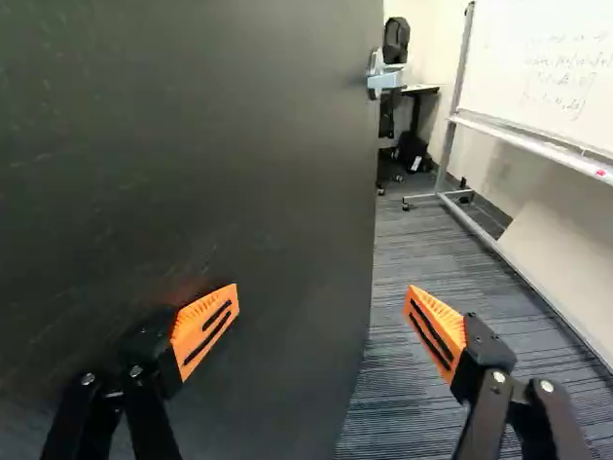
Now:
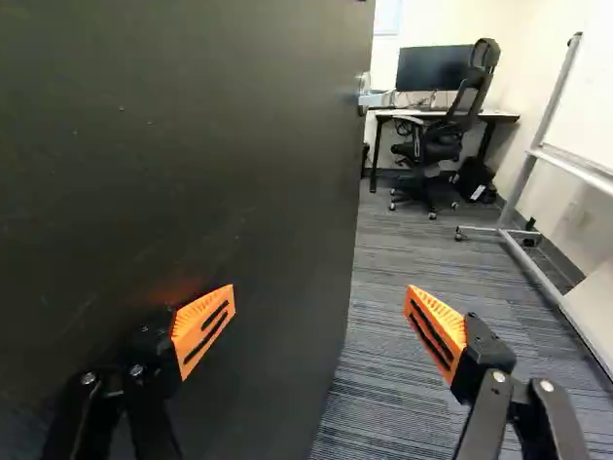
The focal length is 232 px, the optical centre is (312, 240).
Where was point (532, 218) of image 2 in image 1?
[463, 178]
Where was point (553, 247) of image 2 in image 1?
[483, 199]
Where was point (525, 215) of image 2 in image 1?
[457, 176]
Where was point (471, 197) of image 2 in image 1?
[411, 168]
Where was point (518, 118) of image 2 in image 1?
[438, 89]
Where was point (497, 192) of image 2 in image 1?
[432, 160]
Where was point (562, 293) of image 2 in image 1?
[496, 239]
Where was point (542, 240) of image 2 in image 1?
[474, 195]
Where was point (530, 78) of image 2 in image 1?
[442, 50]
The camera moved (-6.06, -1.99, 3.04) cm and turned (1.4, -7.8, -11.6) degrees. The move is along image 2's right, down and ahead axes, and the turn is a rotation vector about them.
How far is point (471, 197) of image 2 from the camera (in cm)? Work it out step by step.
Match in image 1: (411, 168)
Lens distortion: small
With the camera's turn undone = (411, 168) rotated by (-1.4, 7.8, 11.6) degrees = (463, 195)
Shift in x = 463 − 471 = -8 px, too small to triangulate
Estimated depth ≈ 227.1 cm
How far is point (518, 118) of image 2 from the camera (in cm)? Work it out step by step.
Match in image 1: (438, 89)
Lens distortion: small
With the camera's turn undone = (438, 89) rotated by (-1.4, 7.8, 11.6) degrees = (511, 116)
Shift in x = 511 − 518 = -7 px, too small to triangulate
Estimated depth ≈ 203.3 cm
